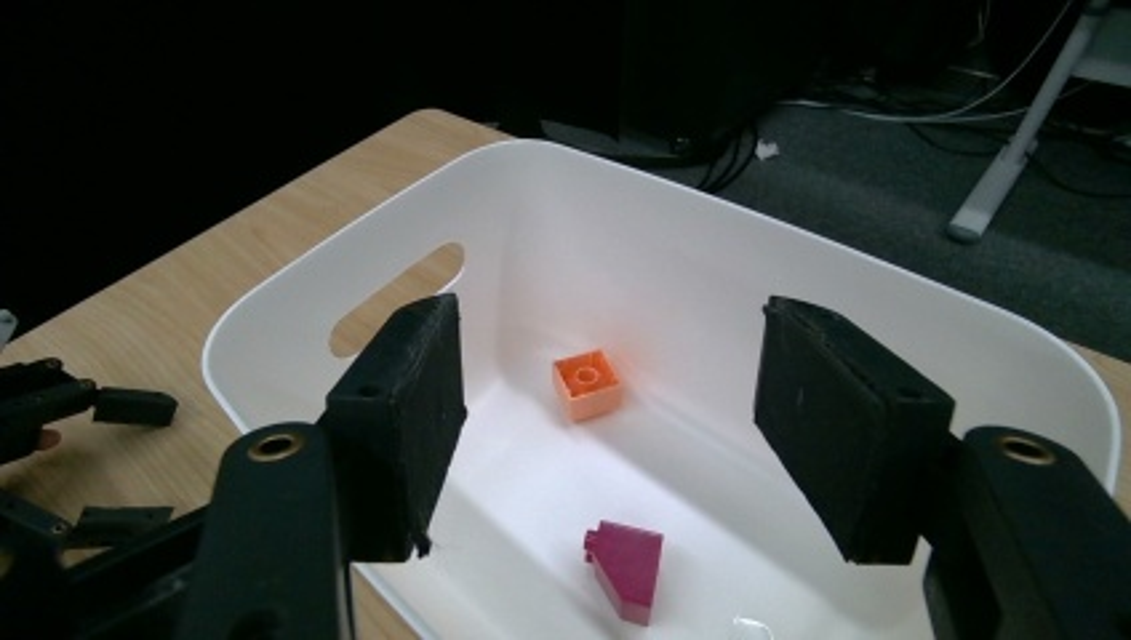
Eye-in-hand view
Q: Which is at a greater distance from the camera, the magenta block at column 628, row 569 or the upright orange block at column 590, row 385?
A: upright orange block
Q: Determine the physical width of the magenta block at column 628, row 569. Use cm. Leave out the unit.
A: 2.8
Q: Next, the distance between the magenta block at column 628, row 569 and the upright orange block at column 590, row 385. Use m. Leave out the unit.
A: 0.106
